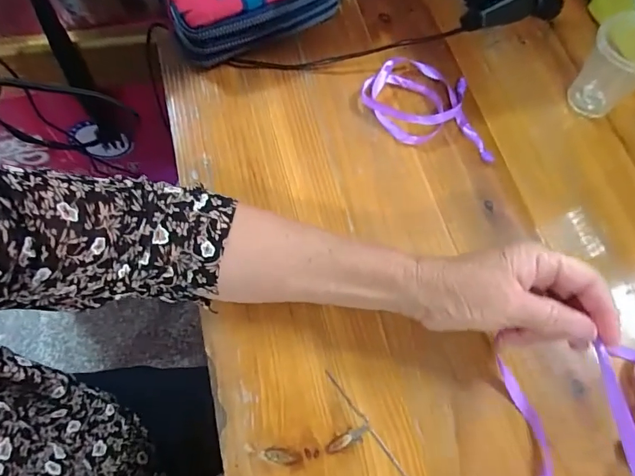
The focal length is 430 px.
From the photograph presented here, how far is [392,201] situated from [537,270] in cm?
15.4

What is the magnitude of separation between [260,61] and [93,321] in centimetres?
89.5

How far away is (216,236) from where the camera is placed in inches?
11.99

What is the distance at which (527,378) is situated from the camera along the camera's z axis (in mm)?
322

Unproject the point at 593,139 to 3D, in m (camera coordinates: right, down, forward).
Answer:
(0.280, -0.099, 0.434)

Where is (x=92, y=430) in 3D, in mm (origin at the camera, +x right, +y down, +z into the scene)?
(-195, 168, 363)

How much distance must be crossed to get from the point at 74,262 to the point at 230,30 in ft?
0.909

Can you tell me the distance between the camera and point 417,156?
1.355ft

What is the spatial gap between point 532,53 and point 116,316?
3.441ft

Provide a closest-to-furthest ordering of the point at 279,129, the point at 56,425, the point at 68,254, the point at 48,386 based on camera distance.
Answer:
the point at 68,254
the point at 48,386
the point at 56,425
the point at 279,129

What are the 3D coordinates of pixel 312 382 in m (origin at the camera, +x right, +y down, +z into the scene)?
(-0.004, 0.113, 0.326)

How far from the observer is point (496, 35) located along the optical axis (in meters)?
0.482

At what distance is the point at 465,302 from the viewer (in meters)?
0.268

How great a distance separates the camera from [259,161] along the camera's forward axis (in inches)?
16.01

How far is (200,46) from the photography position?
0.427 meters

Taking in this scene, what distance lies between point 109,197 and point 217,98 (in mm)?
191

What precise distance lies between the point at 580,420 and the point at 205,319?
0.298 meters

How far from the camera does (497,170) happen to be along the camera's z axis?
1.340 ft

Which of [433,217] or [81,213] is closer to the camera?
[81,213]

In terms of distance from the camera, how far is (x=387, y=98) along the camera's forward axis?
0.446 metres

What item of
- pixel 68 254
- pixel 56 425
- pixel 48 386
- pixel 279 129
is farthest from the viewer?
pixel 279 129

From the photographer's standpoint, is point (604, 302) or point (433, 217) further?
point (433, 217)

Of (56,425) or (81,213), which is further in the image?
(56,425)
